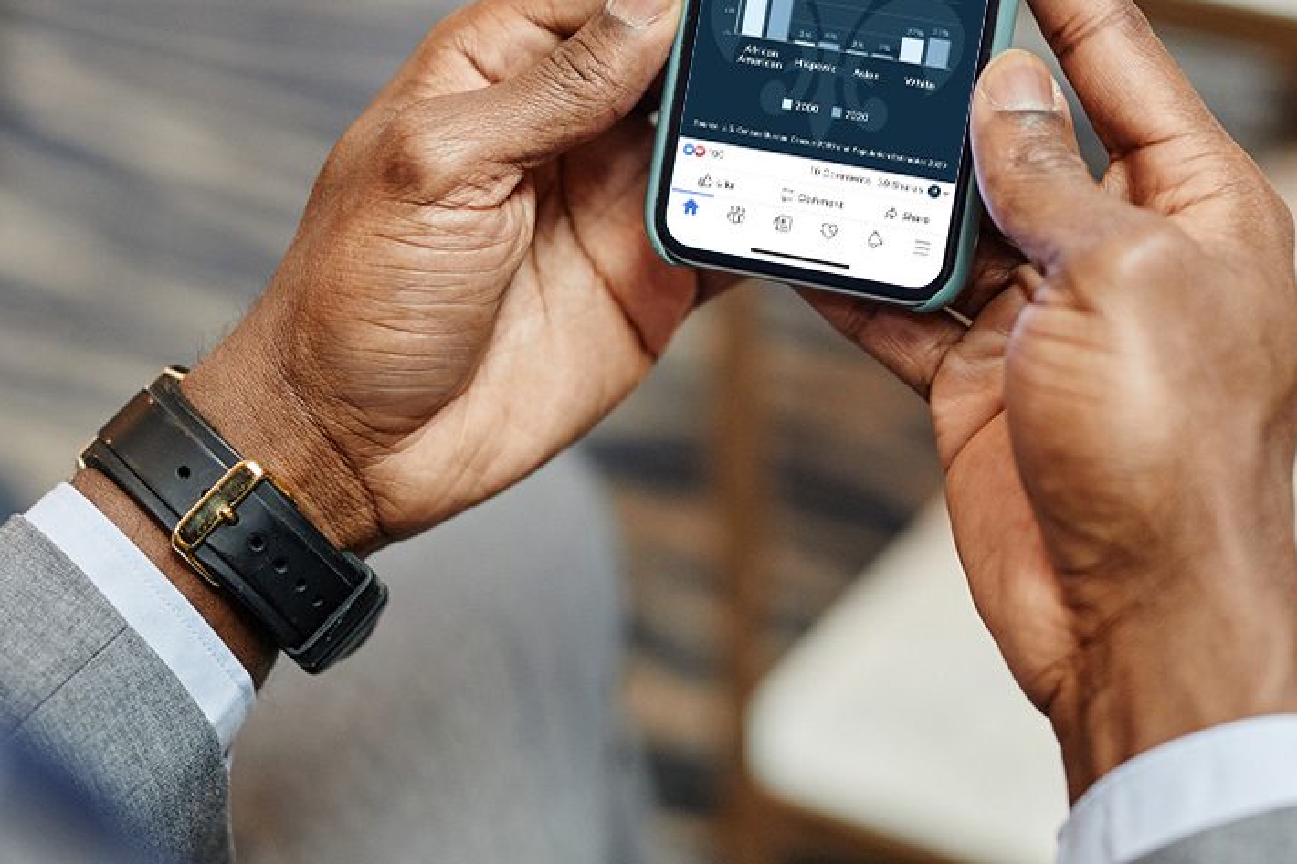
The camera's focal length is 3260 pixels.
(1) how far away is the wristwatch from the camera in this shot
Give it in millimeters.
Solution: 682
